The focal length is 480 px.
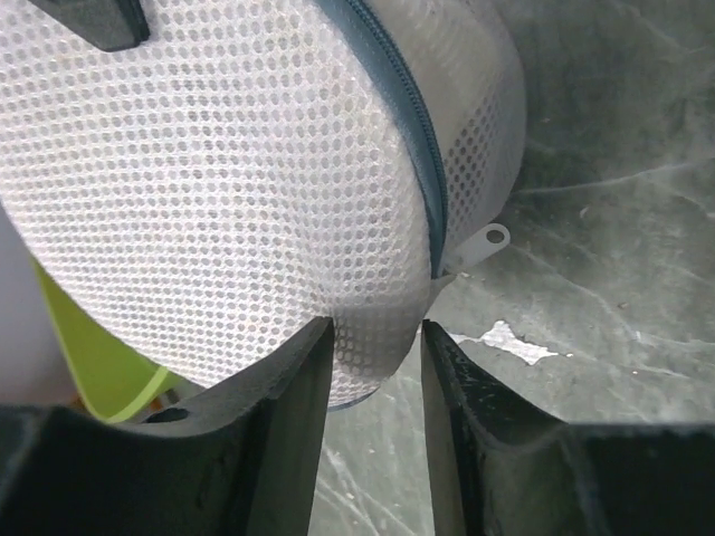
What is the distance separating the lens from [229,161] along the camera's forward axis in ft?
0.458

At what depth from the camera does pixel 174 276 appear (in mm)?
165

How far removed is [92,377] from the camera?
0.476m

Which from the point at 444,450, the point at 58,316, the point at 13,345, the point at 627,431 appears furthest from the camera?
the point at 13,345

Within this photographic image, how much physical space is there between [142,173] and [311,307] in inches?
2.54

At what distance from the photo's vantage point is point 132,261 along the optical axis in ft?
0.551

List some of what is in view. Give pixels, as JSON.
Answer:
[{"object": "mesh", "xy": [203, 189]}]

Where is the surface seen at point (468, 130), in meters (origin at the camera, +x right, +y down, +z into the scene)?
(0.033, -0.041, 0.140)

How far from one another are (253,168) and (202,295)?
0.167 ft

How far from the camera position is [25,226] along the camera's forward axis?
17.3 centimetres

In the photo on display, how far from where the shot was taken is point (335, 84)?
0.393 feet

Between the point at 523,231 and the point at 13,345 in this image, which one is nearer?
the point at 523,231

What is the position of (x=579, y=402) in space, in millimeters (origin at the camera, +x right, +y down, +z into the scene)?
(107, 65, 222)

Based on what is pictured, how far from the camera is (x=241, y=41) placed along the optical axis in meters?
0.123

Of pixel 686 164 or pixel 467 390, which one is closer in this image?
pixel 467 390

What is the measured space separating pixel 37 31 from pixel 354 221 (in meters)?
0.100

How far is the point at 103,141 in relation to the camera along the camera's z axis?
0.149 metres

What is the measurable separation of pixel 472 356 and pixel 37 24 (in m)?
0.225
